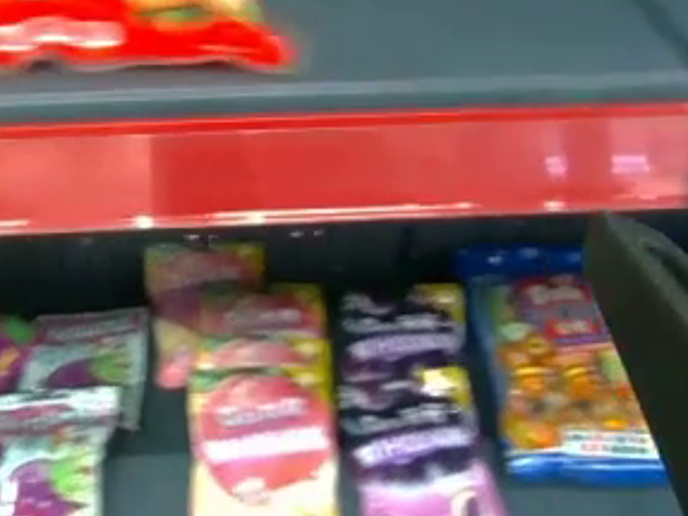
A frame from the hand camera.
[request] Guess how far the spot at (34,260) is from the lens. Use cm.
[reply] 71.8 cm.
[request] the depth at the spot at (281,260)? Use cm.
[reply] 76.1 cm.
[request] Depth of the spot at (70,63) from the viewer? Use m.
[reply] 0.286 m.
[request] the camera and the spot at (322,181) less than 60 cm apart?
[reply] Yep.
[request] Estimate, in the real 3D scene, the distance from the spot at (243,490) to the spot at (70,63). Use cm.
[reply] 40.8 cm.
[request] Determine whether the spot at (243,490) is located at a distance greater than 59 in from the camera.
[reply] Nope.
